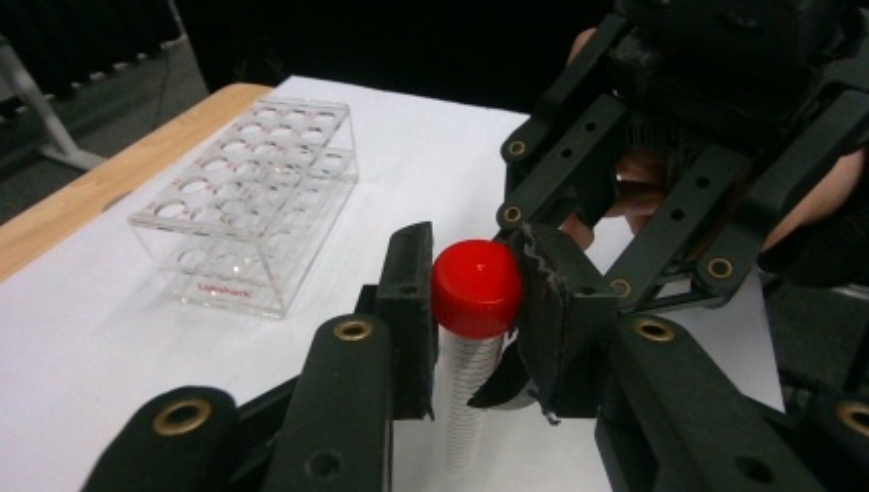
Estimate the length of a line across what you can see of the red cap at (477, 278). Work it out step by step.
True size ≈ 2.3 cm
Endpoints: (477, 240), (477, 337)
Apparent size = 337 - 240 = 97 px
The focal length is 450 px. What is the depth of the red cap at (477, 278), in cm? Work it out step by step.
Depth = focal length * true size / apparent size = 450 * 2.3 / 97 = 10.7 cm
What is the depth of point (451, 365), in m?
0.116
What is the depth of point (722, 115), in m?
0.114
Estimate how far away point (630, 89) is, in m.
0.133
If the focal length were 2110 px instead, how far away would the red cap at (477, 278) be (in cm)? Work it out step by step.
Depth = focal length * true size / apparent size = 2110 * 2.3 / 97 = 50.0 cm
